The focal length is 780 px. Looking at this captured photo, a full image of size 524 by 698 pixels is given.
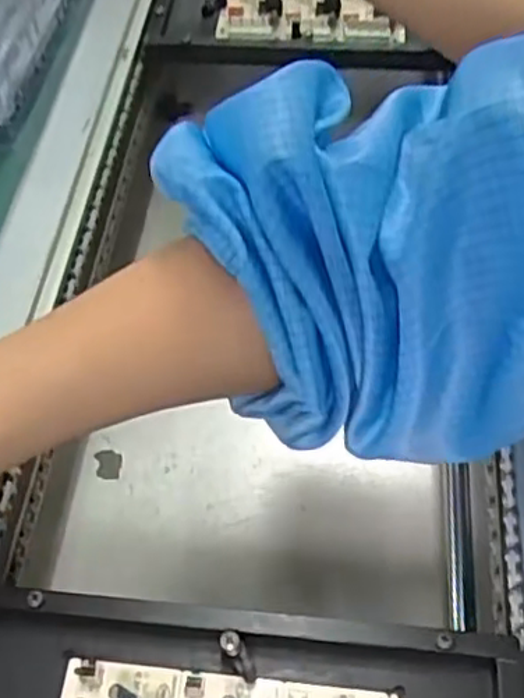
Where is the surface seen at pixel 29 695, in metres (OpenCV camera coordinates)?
(-0.096, 0.144, 0.310)

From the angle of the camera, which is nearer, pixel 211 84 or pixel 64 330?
pixel 64 330

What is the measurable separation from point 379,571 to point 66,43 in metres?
0.440

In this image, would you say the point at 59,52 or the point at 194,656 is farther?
the point at 59,52

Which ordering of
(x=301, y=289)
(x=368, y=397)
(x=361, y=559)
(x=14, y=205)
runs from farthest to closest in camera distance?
(x=14, y=205), (x=361, y=559), (x=368, y=397), (x=301, y=289)

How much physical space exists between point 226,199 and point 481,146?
88mm

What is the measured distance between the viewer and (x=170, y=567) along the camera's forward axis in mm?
462

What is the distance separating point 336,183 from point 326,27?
1.092 ft

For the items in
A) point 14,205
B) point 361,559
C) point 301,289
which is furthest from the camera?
point 14,205

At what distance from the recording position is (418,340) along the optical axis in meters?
0.288

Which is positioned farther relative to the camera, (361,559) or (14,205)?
(14,205)

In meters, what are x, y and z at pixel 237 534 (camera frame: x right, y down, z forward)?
(-0.015, 0.114, 0.471)

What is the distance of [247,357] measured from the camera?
0.330 meters

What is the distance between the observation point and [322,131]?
30.1 centimetres

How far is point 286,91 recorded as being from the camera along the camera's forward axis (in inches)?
11.47

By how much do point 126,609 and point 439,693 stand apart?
13.3cm

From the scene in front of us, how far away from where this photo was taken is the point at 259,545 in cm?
46.7

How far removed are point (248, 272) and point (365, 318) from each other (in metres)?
0.047

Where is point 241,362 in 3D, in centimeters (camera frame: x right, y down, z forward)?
(-0.9, 0.6, 33.1)

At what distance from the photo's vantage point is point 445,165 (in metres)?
0.262

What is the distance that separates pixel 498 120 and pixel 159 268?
13.6cm

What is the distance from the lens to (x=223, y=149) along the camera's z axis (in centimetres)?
29.2

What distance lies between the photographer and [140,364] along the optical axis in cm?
31.7
